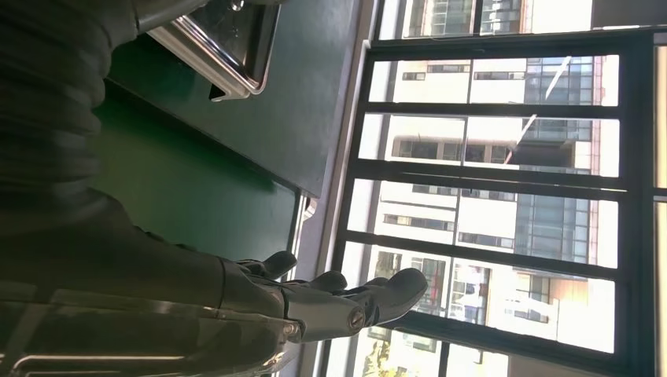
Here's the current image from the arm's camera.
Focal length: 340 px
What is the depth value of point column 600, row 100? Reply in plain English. About 230cm.
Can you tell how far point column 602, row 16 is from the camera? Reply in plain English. Estimated at 227cm.
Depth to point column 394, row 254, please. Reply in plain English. That's 272cm.
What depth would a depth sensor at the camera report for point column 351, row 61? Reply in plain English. 279cm, roughly.
